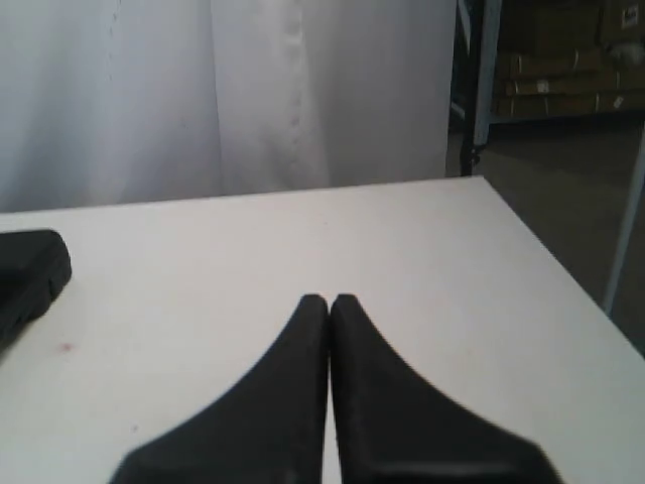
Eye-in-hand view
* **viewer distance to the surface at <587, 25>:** 2860 millimeters
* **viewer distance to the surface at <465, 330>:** 432 millimeters
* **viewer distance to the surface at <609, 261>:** 1916 millimeters
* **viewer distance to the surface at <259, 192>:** 846 millimeters
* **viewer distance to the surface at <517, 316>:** 444 millimeters
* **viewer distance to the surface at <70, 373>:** 413 millimeters
